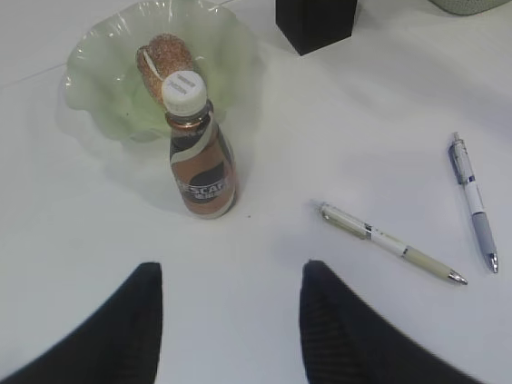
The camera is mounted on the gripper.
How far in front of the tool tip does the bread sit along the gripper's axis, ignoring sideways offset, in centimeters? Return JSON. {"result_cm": 39.3}
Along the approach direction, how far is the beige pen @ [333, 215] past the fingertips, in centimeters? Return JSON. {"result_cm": 27.7}
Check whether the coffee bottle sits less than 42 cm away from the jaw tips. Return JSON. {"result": true}
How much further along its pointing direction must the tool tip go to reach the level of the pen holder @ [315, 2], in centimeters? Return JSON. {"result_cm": 42.4}
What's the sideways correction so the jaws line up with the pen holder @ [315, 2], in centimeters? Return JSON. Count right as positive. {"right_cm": 9.6}
